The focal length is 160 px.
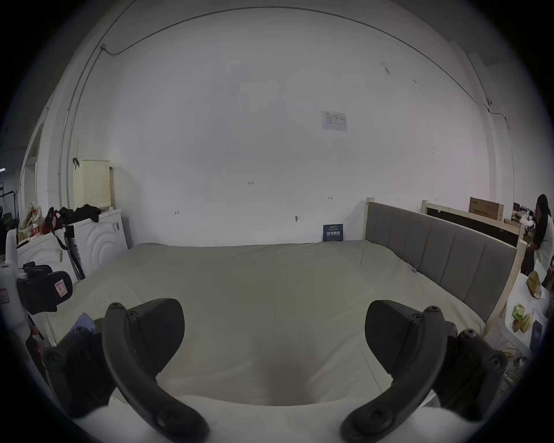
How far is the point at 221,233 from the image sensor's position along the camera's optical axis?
4.157 feet

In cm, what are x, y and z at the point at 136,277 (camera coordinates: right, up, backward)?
(-77.9, -30.8, -65.6)

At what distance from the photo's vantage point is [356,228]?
52.32 inches

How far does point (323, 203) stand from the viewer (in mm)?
1270

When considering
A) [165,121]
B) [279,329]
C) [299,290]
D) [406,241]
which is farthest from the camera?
[165,121]

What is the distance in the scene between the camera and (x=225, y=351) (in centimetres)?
36.3

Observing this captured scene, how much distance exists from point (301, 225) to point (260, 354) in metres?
1.025

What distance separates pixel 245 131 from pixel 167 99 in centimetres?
86.5

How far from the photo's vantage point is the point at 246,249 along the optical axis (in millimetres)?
1133

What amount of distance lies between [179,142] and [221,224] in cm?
78.0

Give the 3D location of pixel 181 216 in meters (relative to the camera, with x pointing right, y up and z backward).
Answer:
(-0.791, 0.048, -1.219)

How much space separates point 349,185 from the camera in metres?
1.247

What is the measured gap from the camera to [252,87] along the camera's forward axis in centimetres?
103.2

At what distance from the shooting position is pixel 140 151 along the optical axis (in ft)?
3.504

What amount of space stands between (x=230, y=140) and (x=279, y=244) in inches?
34.54

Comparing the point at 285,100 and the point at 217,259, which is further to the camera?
the point at 285,100

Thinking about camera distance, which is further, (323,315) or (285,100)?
(285,100)

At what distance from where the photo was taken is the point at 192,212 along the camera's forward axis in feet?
4.005

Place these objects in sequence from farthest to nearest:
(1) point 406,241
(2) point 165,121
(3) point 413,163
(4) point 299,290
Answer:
(3) point 413,163 > (2) point 165,121 > (1) point 406,241 > (4) point 299,290

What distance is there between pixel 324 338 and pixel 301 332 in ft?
0.258

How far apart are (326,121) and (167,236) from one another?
1.664 m

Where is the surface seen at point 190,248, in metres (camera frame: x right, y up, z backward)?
(-0.663, -0.204, -1.128)

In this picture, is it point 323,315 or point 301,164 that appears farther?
point 301,164
